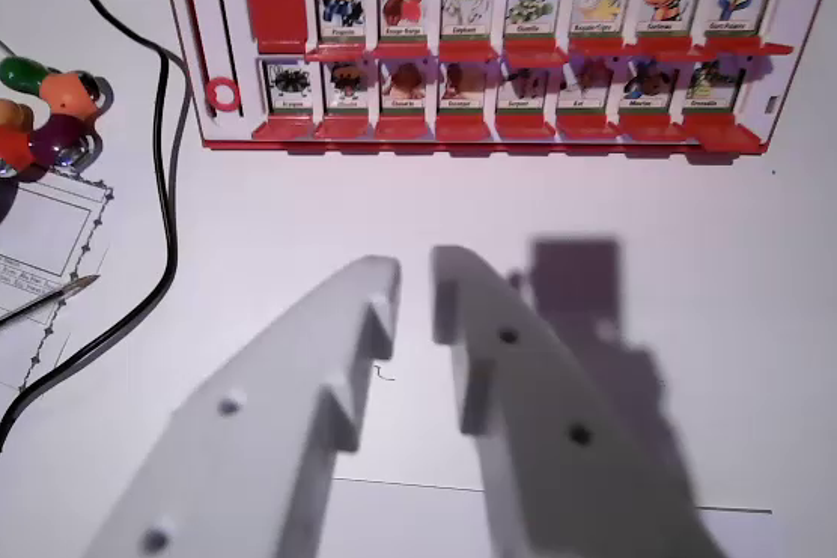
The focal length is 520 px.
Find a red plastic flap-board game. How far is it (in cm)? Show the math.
Pixel: (369, 6)
Edges: (175, 9), (815, 9)
Span in the image = 815 - 175 = 640 px
True span ≈ 30.5 cm
Distance = focal length * true span / span in the image = 520 * 30.5 / 640 = 24.8 cm
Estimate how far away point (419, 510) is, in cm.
25.4
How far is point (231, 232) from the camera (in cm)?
29.9
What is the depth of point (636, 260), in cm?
27.5
